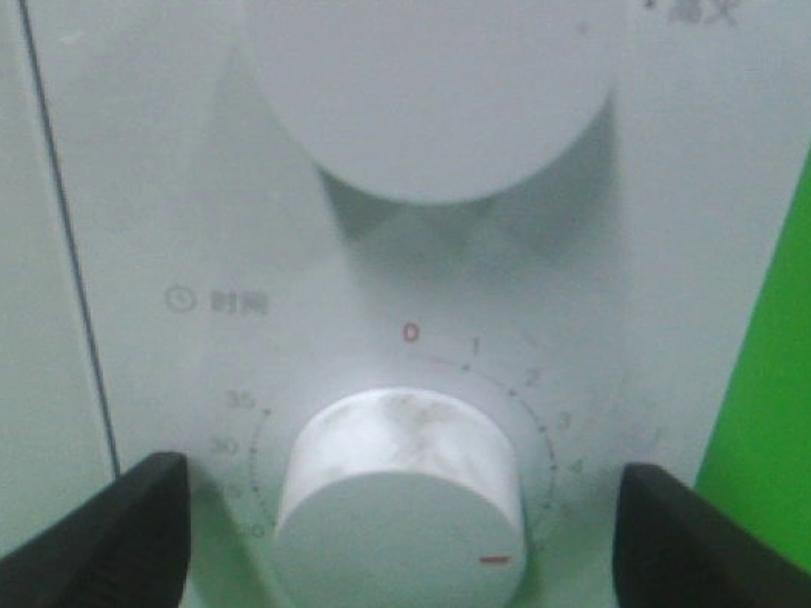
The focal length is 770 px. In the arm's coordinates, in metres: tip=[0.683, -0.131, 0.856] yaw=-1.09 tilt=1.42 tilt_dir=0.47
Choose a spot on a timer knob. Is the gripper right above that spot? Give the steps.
Timer knob: pixel (400, 508)
Going straight down, the gripper lands at: (414, 509)
Offset right in the picture ≈ -0.003 m
Offset up in the picture ≈ -0.010 m
Picture right, in the arm's axes = (cos(yaw), sin(yaw)) = (cos(-1.09), sin(-1.09)) = (0.462, -0.887)
Picture up, in the arm's axes = (-sin(yaw), cos(yaw)) = (0.887, 0.462)
Move = offset right × picture right + offset up × picture up = -0.003 × (0.462, -0.887) + (-0.010) × (0.887, 0.462) = (-0.010, -0.002) m
Goal = tip + move = (0.683, -0.131) + (-0.010, -0.002) = (0.673, -0.133) m
Length of the move = √((-0.010)² + (-0.002)²) = 0.010 m
Lined up (within 0.02 m)? 0.010 < 0.02, so yes
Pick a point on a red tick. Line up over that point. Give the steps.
Red tick: pixel (497, 559)
Going straight down, the gripper lands at: (414, 509)
Offset right in the picture ≈ 0.011 m
Offset up in the picture ≈ -0.010 m
Picture right, in the arm's axes = (cos(yaw), sin(yaw)) = (cos(-1.09), sin(-1.09)) = (0.462, -0.887)
Picture up, in the arm's axes = (-sin(yaw), cos(yaw)) = (0.887, 0.462)
Move = offset right × picture right + offset up × picture up = 0.011 × (0.462, -0.887) + (-0.010) × (0.887, 0.462) = (-0.004, -0.014) m
Goal = tip + move = (0.683, -0.131) + (-0.004, -0.014) = (0.679, -0.145) m
Length of the move = √((-0.004)² + (-0.014)²) = 0.015 m
Already lined up (within 0.02 m)? 0.015 < 0.02, so yes
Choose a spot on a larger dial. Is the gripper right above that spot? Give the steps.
Larger dial: pixel (428, 77)
Going straight down, the gripper lands at: (414, 509)
Offset right in the picture ≈ -0.004 m
Offset up in the picture ≈ -0.012 m, after correcting for the viewing angle (in raw pixels, the point is above the landing spot)
Picture right, in the arm's axes = (cos(yaw), sin(yaw)) = (cos(-1.09), sin(-1.09)) = (0.462, -0.887)
Picture up, in the arm's axes = (-sin(yaw), cos(yaw)) = (0.887, 0.462)
Move = offset right × picture right + offset up × picture up = -0.004 × (0.462, -0.887) + (-0.012) × (0.887, 0.462) = (-0.012, -0.002) m
Goal = tip + move = (0.683, -0.131) + (-0.012, -0.002) = (0.671, -0.133) m
Length of the move = √((-0.012)² + (-0.002)²) = 0.012 m
Lined up (within 0.02 m)? 0.012 < 0.02, so yes
